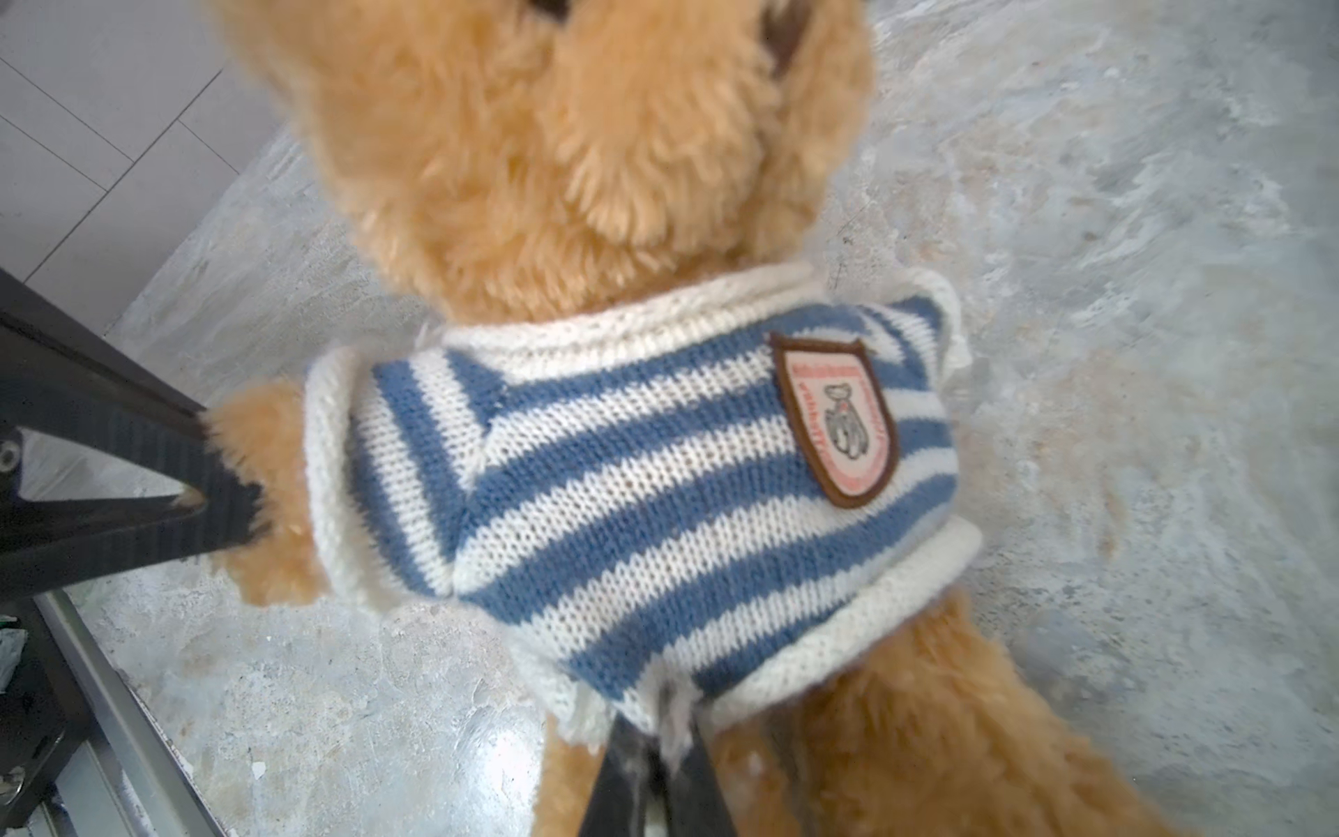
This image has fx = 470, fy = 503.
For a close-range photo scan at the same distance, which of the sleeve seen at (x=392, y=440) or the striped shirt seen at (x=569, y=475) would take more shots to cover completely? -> the striped shirt
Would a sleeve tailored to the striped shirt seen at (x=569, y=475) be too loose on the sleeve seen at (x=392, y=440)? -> yes
